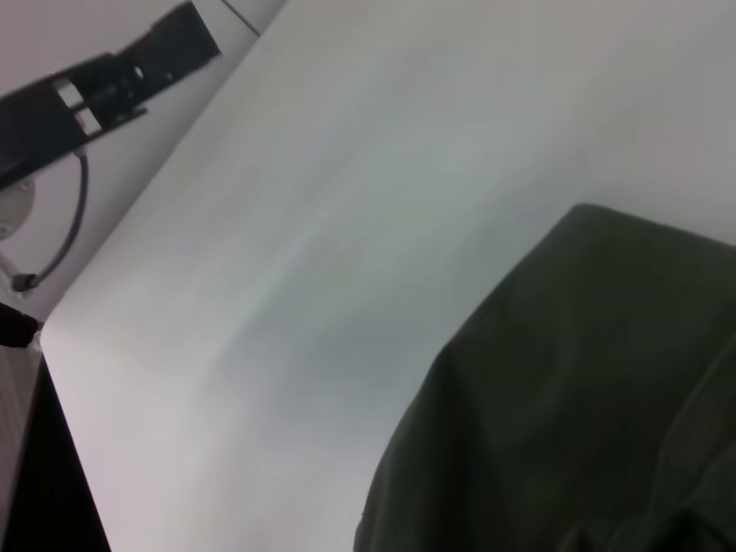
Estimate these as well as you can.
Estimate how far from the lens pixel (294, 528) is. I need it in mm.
392 mm

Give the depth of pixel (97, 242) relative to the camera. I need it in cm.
76.9 cm

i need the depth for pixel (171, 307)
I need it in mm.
597 mm

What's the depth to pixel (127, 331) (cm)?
62.8 cm

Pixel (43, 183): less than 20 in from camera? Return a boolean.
false

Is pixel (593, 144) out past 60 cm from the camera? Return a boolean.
false

